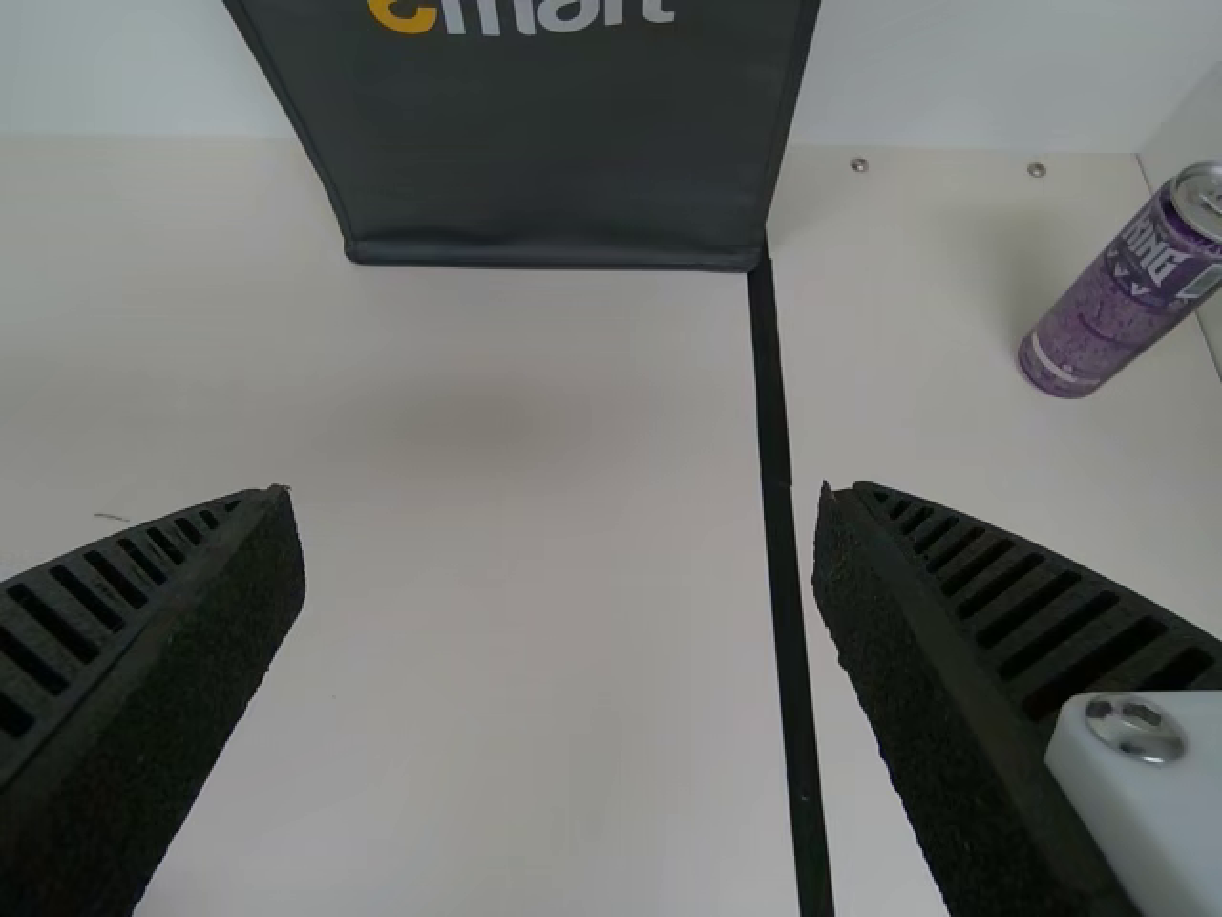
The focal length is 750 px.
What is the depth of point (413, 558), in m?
0.448
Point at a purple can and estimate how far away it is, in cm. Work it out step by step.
Location: (1129, 287)
Edges: (1101, 250), (1181, 321)
Span in the image = √((1181 − 1101)² + (321 − 250)²) = 107 px
Physical span ≈ 5.8 cm
Distance = focal length × physical span ÷ span in the image = 750 × 5.8 ÷ 107 = 40.7 cm
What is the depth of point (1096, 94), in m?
0.551
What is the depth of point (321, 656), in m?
0.423
